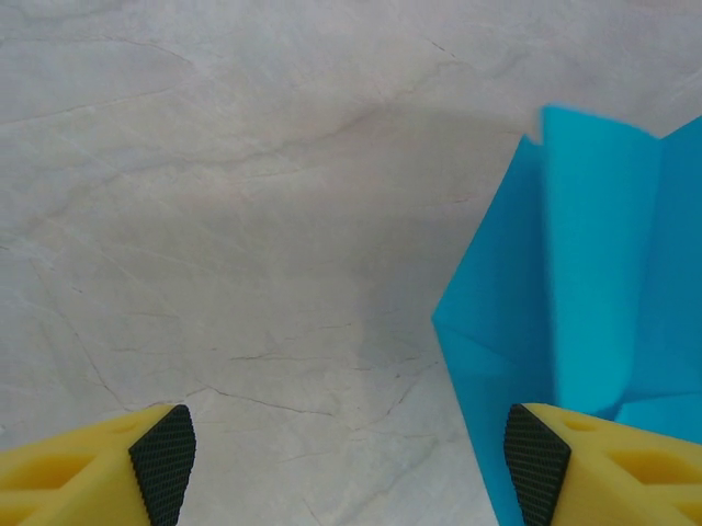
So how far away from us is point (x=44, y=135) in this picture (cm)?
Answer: roughly 21.8 cm
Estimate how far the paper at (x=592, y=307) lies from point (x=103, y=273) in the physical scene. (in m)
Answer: roughly 0.206 m
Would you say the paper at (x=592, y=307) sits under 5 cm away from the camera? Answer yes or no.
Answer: no
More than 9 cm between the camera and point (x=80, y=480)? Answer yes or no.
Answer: no
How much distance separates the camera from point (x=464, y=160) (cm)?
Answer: roughly 26.7 cm
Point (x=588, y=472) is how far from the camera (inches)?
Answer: roughly 2.5 in
